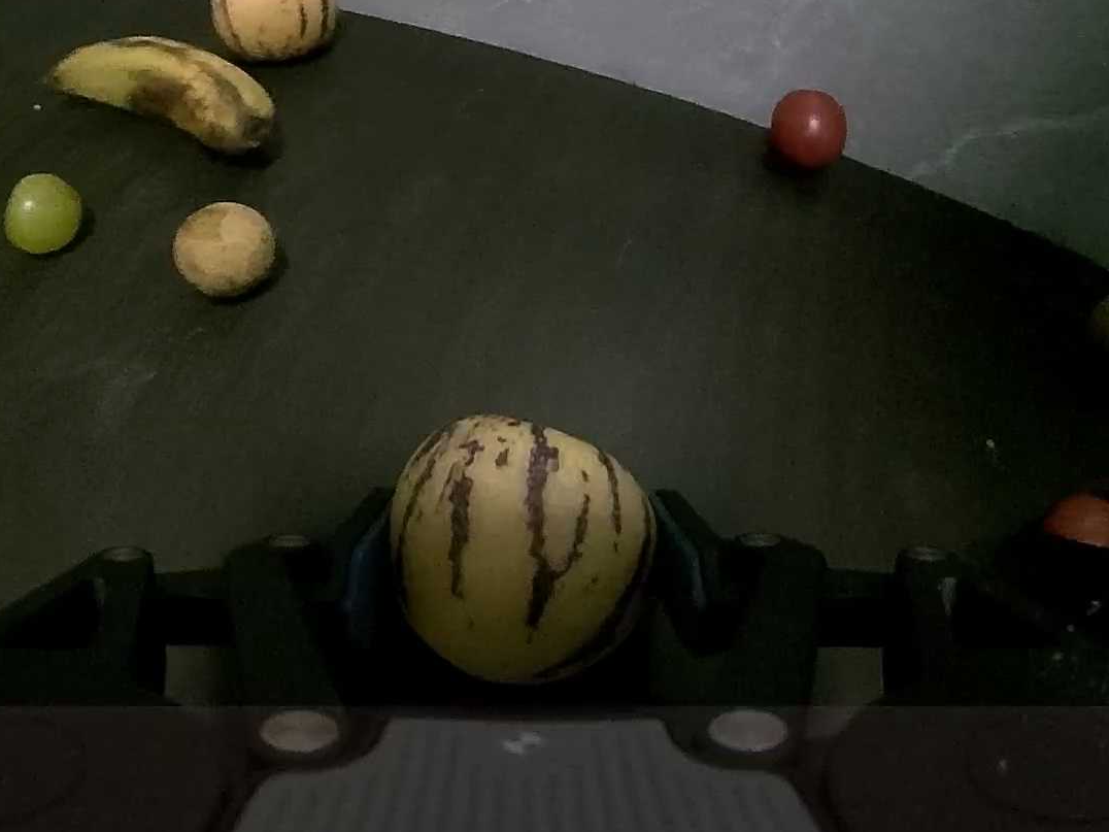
- If the banana tows the striped melon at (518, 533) behind it, which way is the pair heading in the image, left or right?
= left
- Sweeping a sheet leftward across the whole view, which ends up covered first: the striped melon or the small tan fruit at (227, 244)?
= the striped melon
- Would the banana need a longer hook than the striped melon to pull it in to the camera?
= yes
- Which word should not go in the gap of 'in real life, the green grape at (43, 207) is ___ than the striped melon', smaller or bigger?
= bigger
- In a re-render with exponential distance fog, which would show stronger contrast, the green grape at (43, 207) or the striped melon?
= the striped melon
- Which would be harder to squeeze onto a nearly full shelf, the green grape at (43, 207) or the striped melon?
= the striped melon
